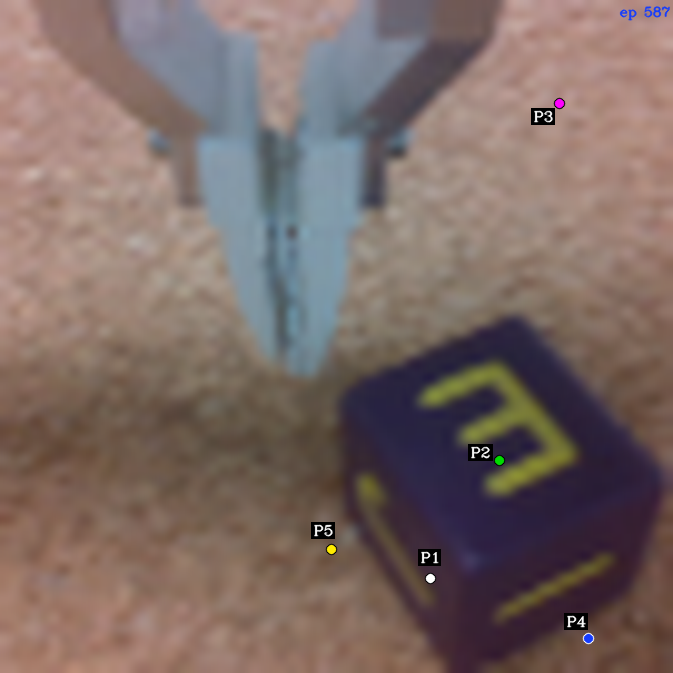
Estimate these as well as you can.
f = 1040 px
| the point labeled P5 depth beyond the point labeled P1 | 2.7 cm |
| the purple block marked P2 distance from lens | 14.7 cm |
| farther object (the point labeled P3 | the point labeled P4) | the point labeled P3 |
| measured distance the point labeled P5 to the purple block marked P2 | 4.4 cm |
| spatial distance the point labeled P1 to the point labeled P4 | 3.3 cm |
